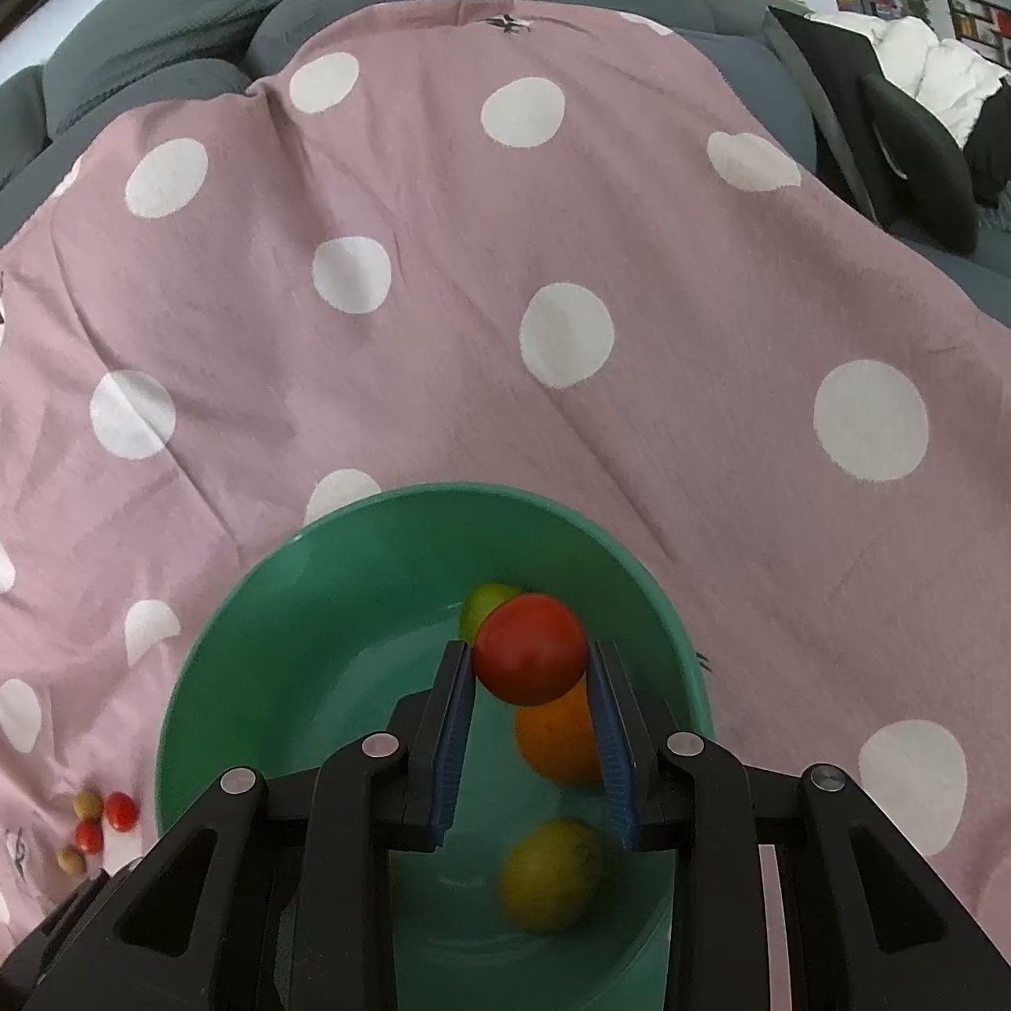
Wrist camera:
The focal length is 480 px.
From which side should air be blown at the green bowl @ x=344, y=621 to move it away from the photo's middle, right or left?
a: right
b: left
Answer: a
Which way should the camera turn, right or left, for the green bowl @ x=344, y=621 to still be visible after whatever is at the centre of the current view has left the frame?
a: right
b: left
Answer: b
